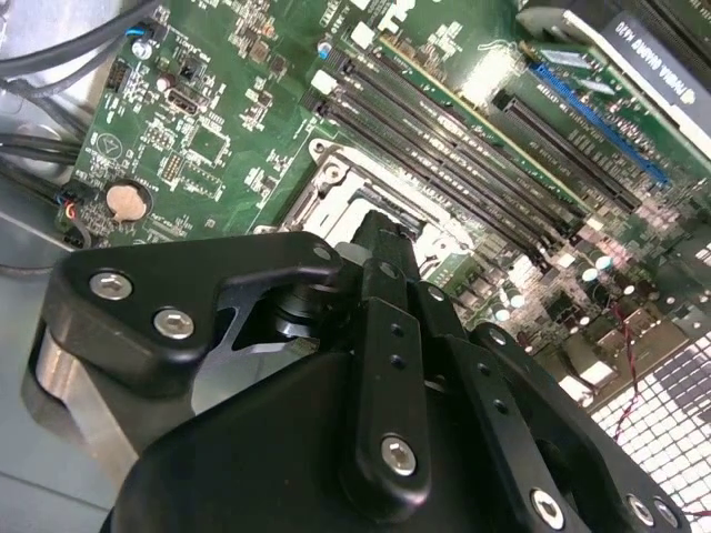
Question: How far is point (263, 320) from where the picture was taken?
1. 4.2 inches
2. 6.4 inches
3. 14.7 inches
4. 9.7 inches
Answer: 1

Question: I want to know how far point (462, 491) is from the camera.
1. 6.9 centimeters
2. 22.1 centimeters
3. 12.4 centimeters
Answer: 1

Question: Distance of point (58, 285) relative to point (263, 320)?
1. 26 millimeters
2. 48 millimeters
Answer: 2

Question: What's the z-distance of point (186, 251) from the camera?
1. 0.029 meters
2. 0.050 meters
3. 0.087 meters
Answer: 3

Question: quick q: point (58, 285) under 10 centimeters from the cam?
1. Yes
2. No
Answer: 1

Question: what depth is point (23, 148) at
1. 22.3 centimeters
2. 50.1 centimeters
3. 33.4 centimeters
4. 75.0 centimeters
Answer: 1

